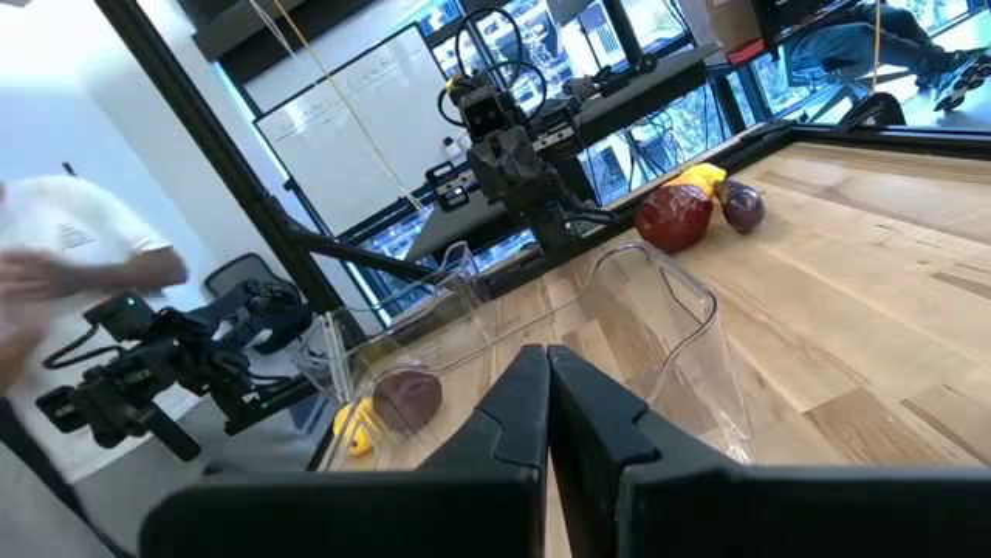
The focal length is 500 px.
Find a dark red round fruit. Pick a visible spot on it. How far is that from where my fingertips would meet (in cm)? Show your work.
Where the fingertips would meet: pixel (554, 368), depth ≈ 10.9 cm
Dark red round fruit: pixel (408, 396), depth ≈ 52.2 cm
Forward = object depth - fingertip depth = 52.2 - 10.9 = 41.3 cm
Right of the fingertips ≈ -11.2 cm
Down from the fingertips ≈ 9.9 cm
Total distance = sqrt(forward^2 + right^2 + down^2) = sqrt(41.3^2 + (-11.2)^2 + 9.9^2) = 43.9 cm
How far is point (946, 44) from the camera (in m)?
2.606
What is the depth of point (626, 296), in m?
0.552
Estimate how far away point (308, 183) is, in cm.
328.3
